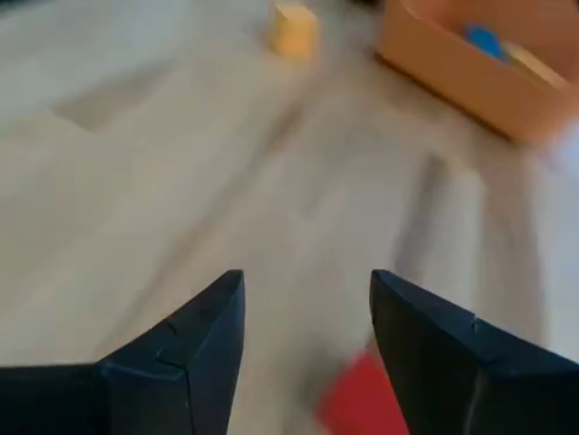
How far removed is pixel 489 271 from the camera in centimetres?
22.5

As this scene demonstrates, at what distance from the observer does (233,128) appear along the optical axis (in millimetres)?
251

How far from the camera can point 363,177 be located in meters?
0.253

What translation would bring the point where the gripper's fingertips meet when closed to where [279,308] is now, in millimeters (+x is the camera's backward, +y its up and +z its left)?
(-68, -22, 11)

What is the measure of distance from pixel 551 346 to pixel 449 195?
104 mm

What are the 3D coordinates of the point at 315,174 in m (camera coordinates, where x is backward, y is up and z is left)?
(-0.242, 0.026, -0.016)

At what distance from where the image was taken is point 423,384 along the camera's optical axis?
0.077 metres

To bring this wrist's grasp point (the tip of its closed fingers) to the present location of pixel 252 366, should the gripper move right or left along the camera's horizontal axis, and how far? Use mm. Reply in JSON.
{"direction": "left", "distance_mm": 22}

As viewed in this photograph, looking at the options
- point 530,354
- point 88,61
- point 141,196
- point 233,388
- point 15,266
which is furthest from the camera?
point 88,61

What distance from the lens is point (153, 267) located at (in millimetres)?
175

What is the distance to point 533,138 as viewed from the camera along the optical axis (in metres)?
0.318

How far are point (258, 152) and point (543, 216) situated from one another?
0.198m

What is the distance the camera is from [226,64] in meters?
0.298

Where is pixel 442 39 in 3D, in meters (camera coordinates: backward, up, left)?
(-0.312, 0.140, -0.120)

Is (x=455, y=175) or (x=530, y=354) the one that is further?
(x=455, y=175)

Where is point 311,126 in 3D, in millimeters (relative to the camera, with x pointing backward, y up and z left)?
(-274, 63, -15)

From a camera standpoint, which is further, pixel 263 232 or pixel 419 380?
pixel 263 232

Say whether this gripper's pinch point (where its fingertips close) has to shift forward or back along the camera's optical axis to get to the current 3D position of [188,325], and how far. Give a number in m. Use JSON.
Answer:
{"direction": "back", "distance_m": 0.038}

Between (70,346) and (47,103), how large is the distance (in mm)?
153

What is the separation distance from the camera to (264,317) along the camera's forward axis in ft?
0.569

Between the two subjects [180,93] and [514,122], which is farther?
[514,122]

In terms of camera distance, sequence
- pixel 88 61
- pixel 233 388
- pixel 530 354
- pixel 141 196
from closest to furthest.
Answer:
pixel 530 354
pixel 233 388
pixel 141 196
pixel 88 61

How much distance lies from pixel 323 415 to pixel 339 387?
0.044 ft

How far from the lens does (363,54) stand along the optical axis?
36.8 cm

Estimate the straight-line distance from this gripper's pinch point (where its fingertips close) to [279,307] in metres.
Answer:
0.073

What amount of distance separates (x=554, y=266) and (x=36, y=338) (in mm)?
274

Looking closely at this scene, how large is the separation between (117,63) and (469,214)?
0.842 ft
